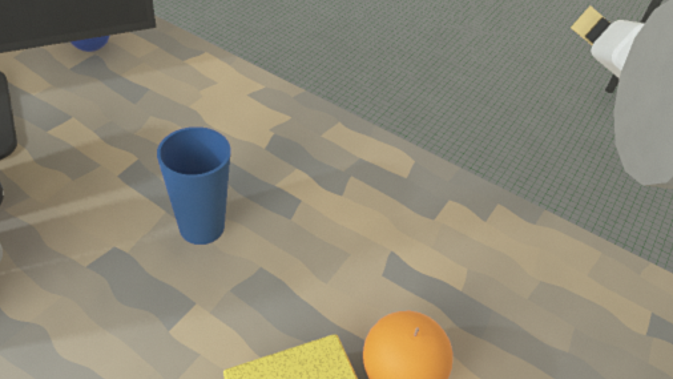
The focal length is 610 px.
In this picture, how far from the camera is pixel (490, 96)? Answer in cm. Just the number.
199.4

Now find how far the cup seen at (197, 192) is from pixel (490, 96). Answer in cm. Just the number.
160.2

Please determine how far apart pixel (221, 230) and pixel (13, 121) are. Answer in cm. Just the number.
30.3

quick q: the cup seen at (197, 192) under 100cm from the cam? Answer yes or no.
Yes.

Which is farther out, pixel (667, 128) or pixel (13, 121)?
pixel (13, 121)

